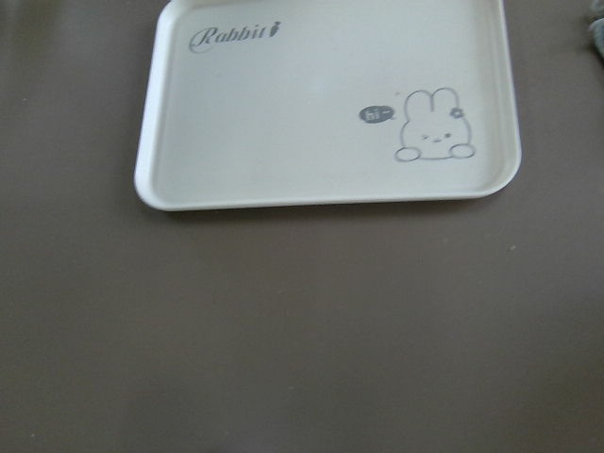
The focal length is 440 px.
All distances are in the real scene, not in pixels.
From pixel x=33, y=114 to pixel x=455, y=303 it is 0.421m.
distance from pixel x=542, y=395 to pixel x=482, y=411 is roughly 0.040m
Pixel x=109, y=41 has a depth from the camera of 0.435m.
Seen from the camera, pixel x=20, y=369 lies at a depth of 0.350m.
